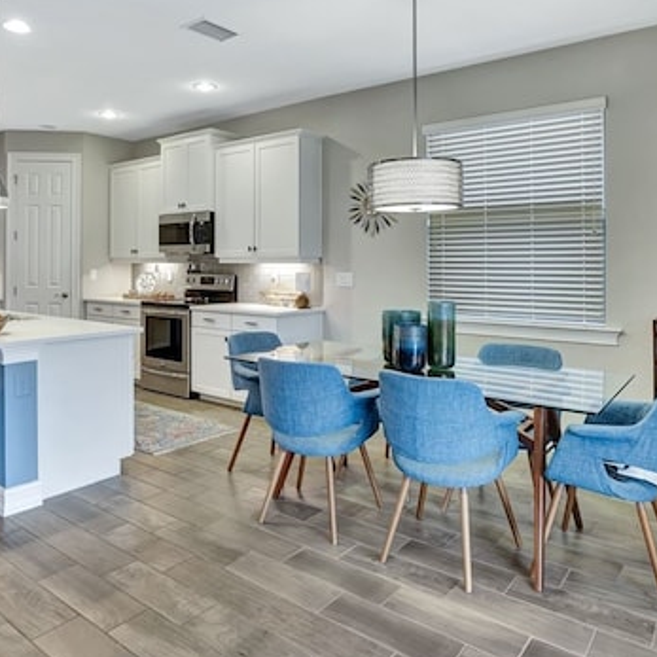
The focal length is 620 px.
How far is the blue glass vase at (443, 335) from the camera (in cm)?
297.7
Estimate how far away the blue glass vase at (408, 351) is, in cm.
288.7
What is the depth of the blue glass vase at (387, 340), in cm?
313.1
